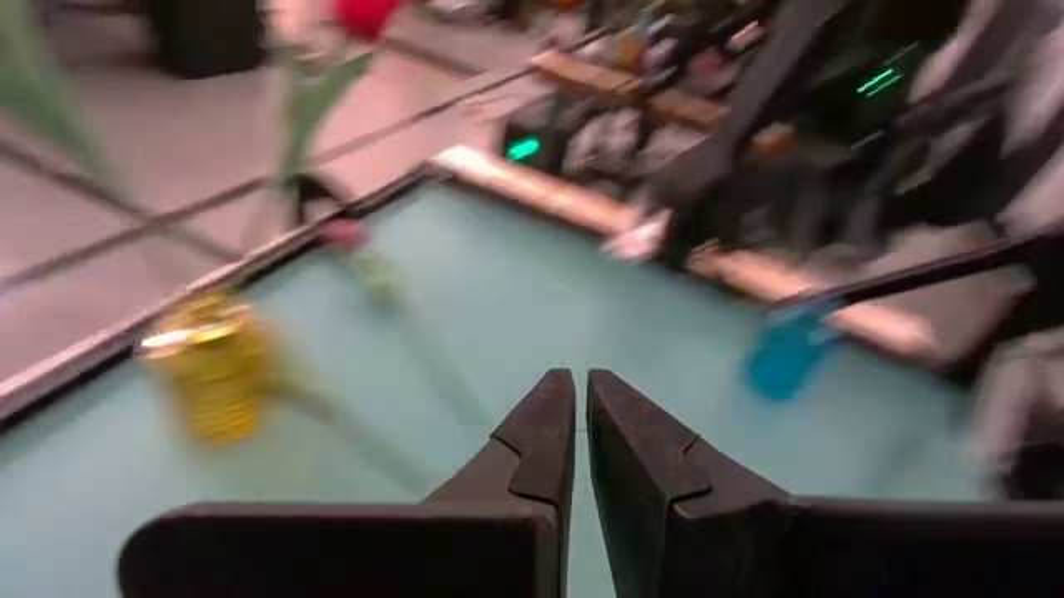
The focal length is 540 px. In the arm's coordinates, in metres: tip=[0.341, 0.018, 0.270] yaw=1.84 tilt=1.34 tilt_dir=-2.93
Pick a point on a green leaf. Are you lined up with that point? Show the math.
Green leaf: at (39, 102)
Going straight down, the gripper lands: below the picture
Gap right in the picture ~ -0.248 m
Gap up in the picture ~ 0.189 m
Picture right, in the arm's axes = (cos(yaw), sin(yaw)) = (cos(1.84), sin(1.84)) = (-0.266, 0.964)
Picture up, in the arm's axes = (-sin(yaw), cos(yaw)) = (-0.964, -0.266)
Move = gap right * picture right + gap up * picture up = -0.248 * (-0.266, 0.964) + 0.189 * (-0.964, -0.266) = (-0.116, -0.289) m
Target = tip + move = (0.341, 0.018) + (-0.116, -0.289) = (0.225, -0.271) m
Distance to move = sqrt((-0.116)**2 + (-0.289)**2) = 0.311 m
Lined up (within 0.02 m)? 0.311 >= 0.02, so no
